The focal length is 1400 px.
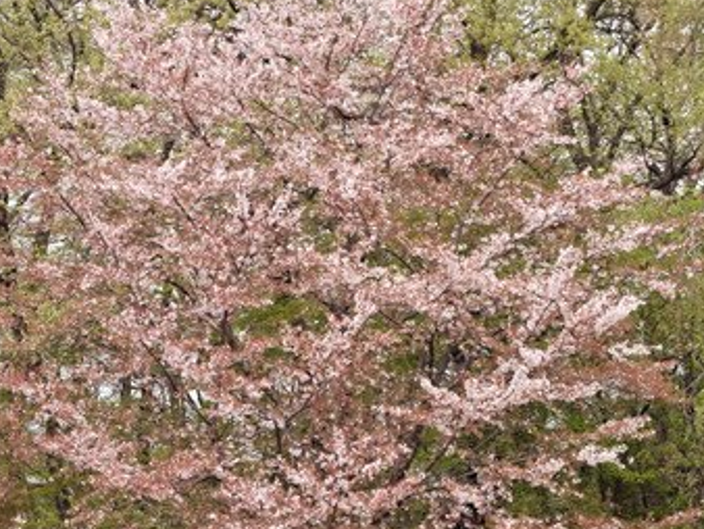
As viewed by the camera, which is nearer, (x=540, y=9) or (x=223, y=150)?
(x=223, y=150)

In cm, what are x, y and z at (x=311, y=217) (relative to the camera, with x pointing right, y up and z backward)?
(-45, 52, -1556)

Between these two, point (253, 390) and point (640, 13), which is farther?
point (640, 13)

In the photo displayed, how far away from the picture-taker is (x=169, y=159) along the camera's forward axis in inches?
613

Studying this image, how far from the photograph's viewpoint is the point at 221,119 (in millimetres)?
15411

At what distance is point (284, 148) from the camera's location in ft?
46.9

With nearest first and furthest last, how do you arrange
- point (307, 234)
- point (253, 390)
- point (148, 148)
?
1. point (253, 390)
2. point (307, 234)
3. point (148, 148)

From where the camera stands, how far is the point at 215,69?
14.6 metres

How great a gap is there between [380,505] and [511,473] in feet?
4.70

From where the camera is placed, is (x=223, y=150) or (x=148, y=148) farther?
(x=148, y=148)

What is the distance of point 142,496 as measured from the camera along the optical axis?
47.5 ft

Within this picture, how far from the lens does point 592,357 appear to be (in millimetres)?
14888

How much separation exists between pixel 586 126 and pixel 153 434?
717cm

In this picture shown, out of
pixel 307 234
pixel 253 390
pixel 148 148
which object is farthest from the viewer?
pixel 148 148

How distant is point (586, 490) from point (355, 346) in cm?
483

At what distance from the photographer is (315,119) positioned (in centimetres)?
1539

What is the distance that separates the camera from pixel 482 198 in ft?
48.8

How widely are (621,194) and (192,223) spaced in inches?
176

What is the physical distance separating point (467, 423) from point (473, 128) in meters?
3.34

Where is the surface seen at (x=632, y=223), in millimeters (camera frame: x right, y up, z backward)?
(2968, 429, -14736)

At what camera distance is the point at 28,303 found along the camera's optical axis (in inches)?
644

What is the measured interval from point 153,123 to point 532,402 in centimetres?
513

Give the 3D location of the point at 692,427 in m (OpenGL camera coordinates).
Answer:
(3.82, -1.83, -15.49)
